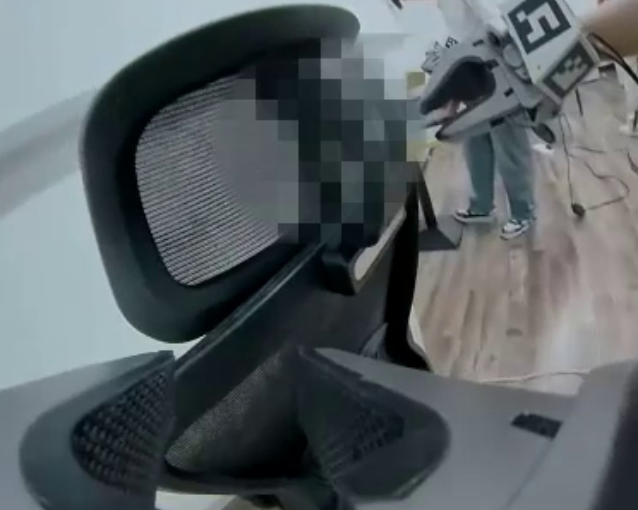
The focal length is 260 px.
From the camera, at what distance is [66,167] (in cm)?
50.7

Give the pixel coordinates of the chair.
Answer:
[218, 194]

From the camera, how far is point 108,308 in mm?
639

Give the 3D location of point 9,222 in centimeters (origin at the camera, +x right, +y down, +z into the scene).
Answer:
(-84.5, -6.1, 38.6)

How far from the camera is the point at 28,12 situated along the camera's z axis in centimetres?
23.5

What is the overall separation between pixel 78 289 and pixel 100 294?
0.240ft

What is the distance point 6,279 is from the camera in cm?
38.6

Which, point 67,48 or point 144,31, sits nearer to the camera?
point 67,48

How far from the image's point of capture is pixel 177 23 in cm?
65.3

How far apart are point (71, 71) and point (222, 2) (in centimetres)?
82.1

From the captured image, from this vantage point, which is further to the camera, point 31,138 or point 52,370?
point 52,370

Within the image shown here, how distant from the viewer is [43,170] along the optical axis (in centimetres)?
45.3

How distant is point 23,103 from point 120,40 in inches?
15.66

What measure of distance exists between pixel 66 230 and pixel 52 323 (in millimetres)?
294

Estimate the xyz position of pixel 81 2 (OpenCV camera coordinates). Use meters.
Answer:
(-0.708, -0.835, 0.359)

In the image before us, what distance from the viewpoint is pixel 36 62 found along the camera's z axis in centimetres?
31.0

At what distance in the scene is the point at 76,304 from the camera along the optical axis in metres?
0.557
